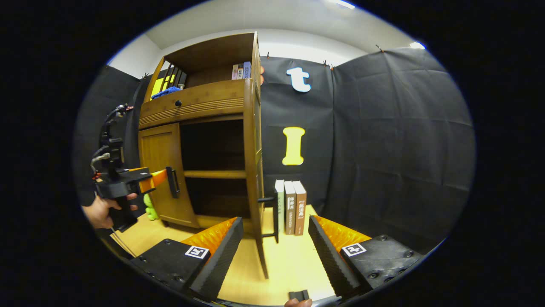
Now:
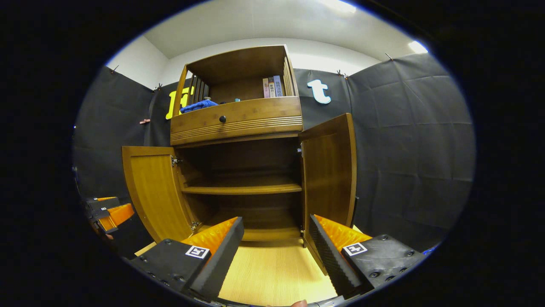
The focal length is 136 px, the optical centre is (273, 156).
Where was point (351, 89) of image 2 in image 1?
[335, 79]
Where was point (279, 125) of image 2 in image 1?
[227, 107]
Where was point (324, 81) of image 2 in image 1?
[306, 69]
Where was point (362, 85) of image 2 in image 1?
[347, 75]
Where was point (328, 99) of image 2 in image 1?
[308, 87]
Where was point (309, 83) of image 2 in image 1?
[288, 71]
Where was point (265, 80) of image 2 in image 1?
[235, 66]
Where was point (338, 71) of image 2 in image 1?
[324, 62]
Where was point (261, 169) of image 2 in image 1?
[226, 156]
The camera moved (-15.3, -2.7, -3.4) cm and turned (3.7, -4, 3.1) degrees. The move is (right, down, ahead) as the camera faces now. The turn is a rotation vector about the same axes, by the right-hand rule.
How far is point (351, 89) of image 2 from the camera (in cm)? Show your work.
Same point in image 1: (335, 79)
Lens distortion: too large to triangulate
Estimated depth ≈ 97.8 cm
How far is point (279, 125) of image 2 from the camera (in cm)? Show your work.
Same point in image 1: (227, 107)
Lens distortion: too large to triangulate
Estimated depth ≈ 46.0 cm
